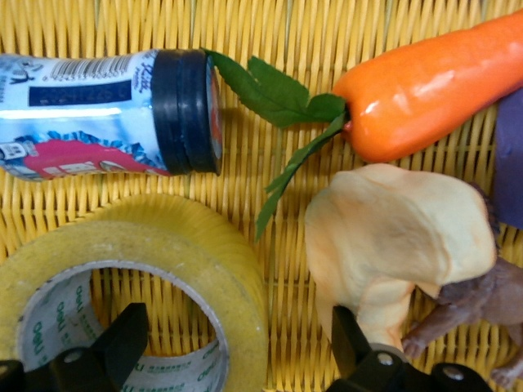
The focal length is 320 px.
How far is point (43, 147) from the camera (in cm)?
10.9
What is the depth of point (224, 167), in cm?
15.7
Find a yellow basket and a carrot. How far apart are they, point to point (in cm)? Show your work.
Yellow basket: pixel (313, 40), depth: about 14.6 cm
Carrot: pixel (409, 95), depth: about 11.7 cm
Difference across the image: about 4.7 cm
Depth difference = 14.6 - 11.7 = 2.9 cm
Total distance = sqrt(difference across the image^2 + depth difference^2) = sqrt(4.7^2 + 2.9^2) = 5.5 cm
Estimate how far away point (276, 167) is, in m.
0.155
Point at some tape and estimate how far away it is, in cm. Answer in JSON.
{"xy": [169, 237], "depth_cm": 11.2}
